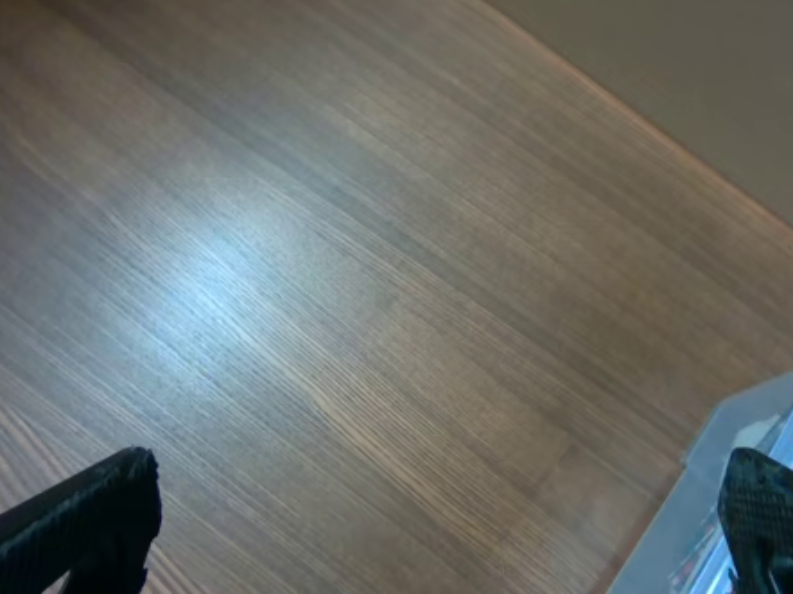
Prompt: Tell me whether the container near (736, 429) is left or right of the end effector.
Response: right

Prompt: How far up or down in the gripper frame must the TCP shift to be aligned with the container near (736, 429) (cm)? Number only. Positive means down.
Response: 20.8

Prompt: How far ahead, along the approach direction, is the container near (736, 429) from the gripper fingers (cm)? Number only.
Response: 24.9

